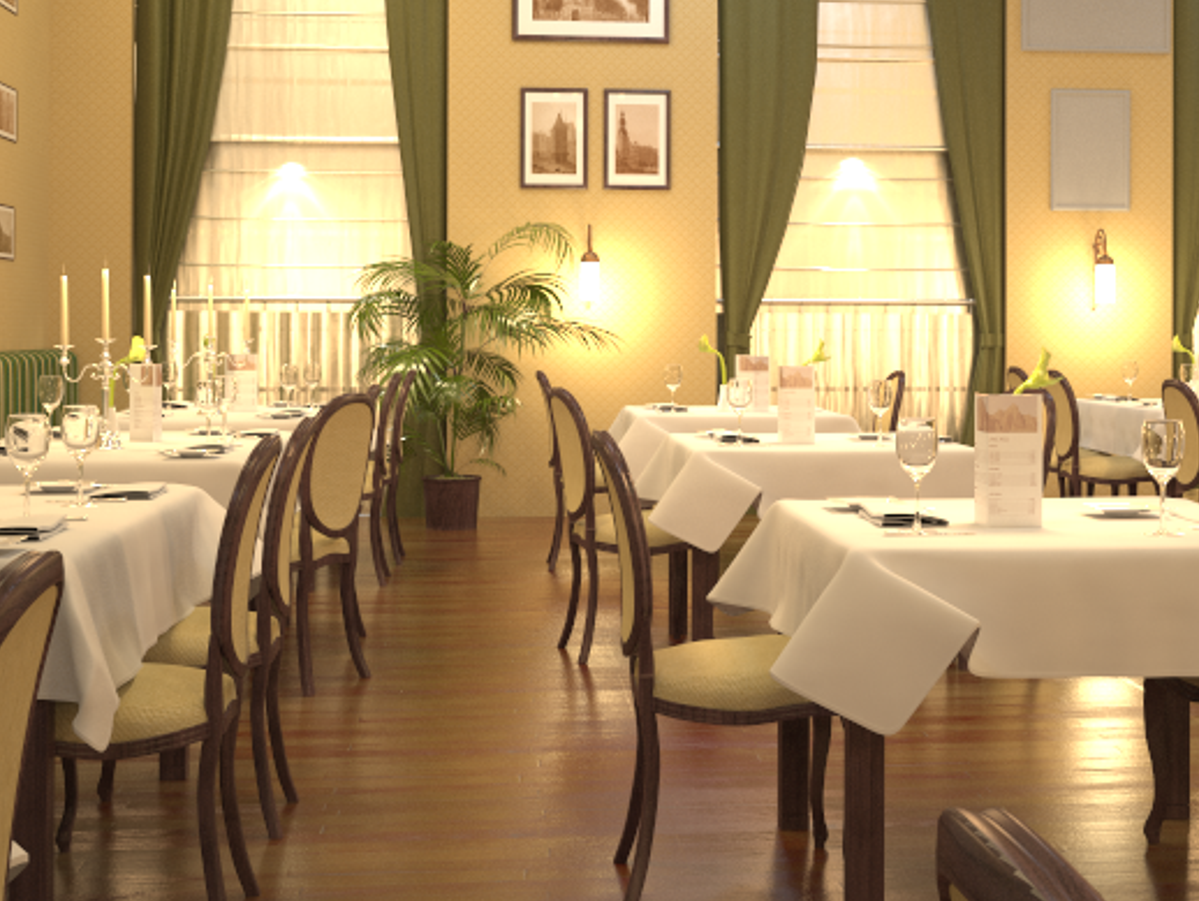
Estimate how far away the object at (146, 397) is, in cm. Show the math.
Endpoints: (145, 362), (146, 442)
Actual size ≈ 28.3 cm
Size in the image = √((146 − 145)² + (442 − 362)²) = 80 px
Focal length ≈ 2050 px
Depth = focal length × actual size ÷ size in the image = 2050 × 28.3 ÷ 80 = 725.2 cm
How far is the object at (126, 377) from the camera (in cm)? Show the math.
Endpoints: (132, 334), (106, 448)
Actual size ≈ 40.4 cm
Size in the image = √((132 − 106)² + (448 − 334)²) = 117 px
Depth = focal length × actual size ÷ size in the image = 2050 × 40.4 ÷ 117 = 707.9 cm
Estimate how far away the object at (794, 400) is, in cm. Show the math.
Endpoints: (797, 365), (796, 445)
Actual size ≈ 28.4 cm
Size in the image = √((797 − 796)² + (445 − 365)²) = 80 px
Depth = focal length × actual size ÷ size in the image = 2050 × 28.4 ÷ 80 = 727.8 cm
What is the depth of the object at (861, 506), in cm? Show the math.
Endpoints: (825, 507), (909, 507)
Actual size ≈ 19.0 cm
Size in the image = 909 − 825 = 84 px
Depth = focal length × actual size ÷ size in the image = 2050 × 19.0 ÷ 84 = 463.7 cm
